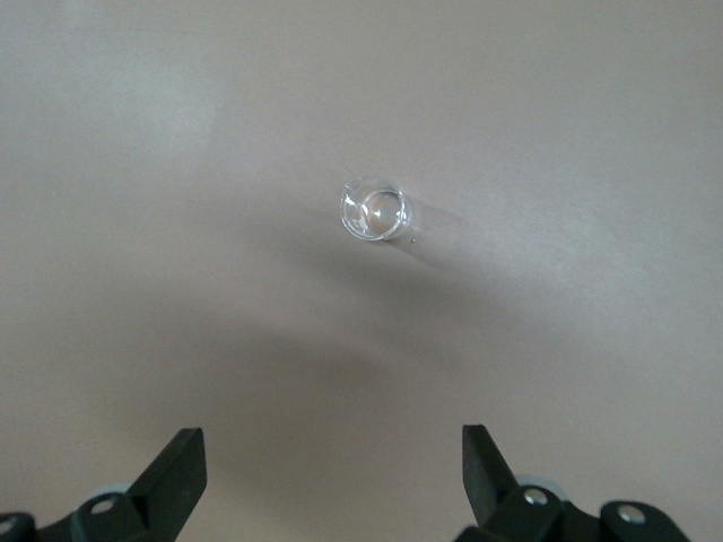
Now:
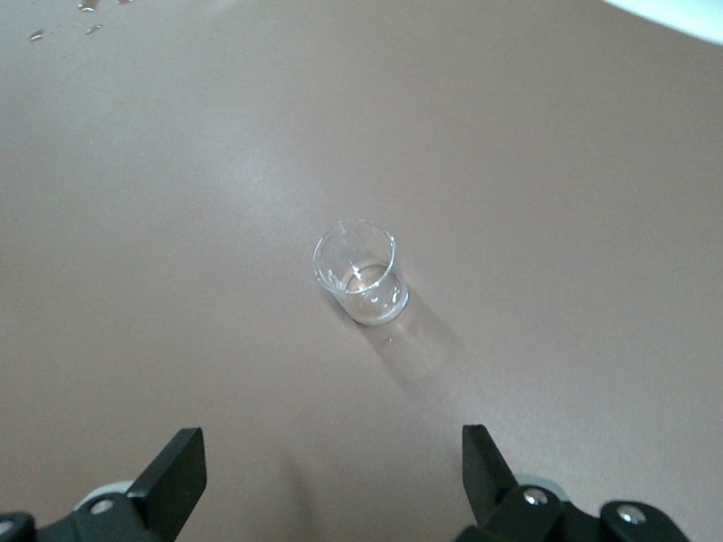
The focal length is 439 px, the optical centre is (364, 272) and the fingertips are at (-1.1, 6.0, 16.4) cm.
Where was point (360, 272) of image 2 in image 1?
[367, 204]
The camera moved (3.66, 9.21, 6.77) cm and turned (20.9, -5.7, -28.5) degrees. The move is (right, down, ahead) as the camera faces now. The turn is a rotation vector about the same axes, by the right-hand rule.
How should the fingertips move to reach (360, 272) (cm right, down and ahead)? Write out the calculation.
Match in image 1: (367, 204)
Lens distortion: small
Without the rotation = (367, 204) rotated by (-20.9, 5.7, 28.5) degrees = (403, 381)
Parallax in y = 381 − 272 = 109 px
Pixels from centre = 381 − 272 = 109 px
Depth = (focal length × move down − pixels from centre × move ahead) / parallax = (439 × 9.21 − 109 × 6.77) / 109 = (4043.19 − 737.93) / 109 = 3305.26 / 109 = 30.3 cm
Right of the camera = (x − centre x) × depth / focal length = (360 − 364) × 30.3 / 439 = -0.3 cm
Down from the camera = (y − centre y) × depth / focal length = (272 − 272) × 30.3 / 439 = 0.0 cm
Offset = (right, down, depth) − fingertips = (-0.3, 0.0, 30.3) − (-1.1, 6.0, 16.4) = (0.8, -6.0, 13.9) cm
Would closing now pinch that exact spot? no
